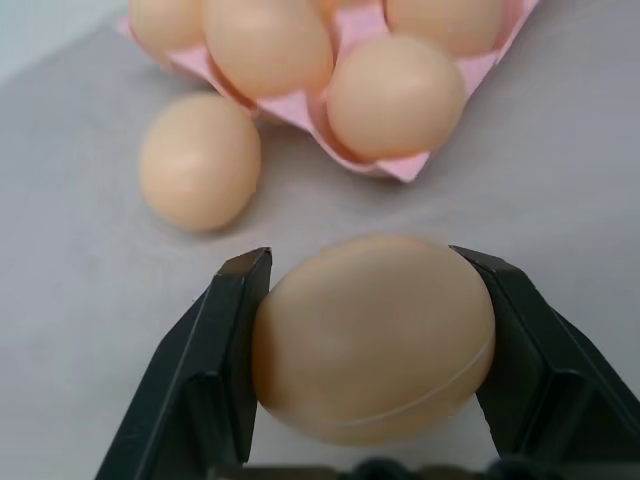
the surface at (274, 112) rearward offset from the surface at (326, 262): 0.05 meters
closer to viewer the surface at (349, 415) vs the surface at (242, 159): the surface at (349, 415)
the surface at (242, 159) / the surface at (481, 404) distance: 0.09 meters
camera depth of the surface at (322, 107): 0.13 meters
deeper object, the surface at (305, 80) vs the surface at (481, 404): the surface at (305, 80)
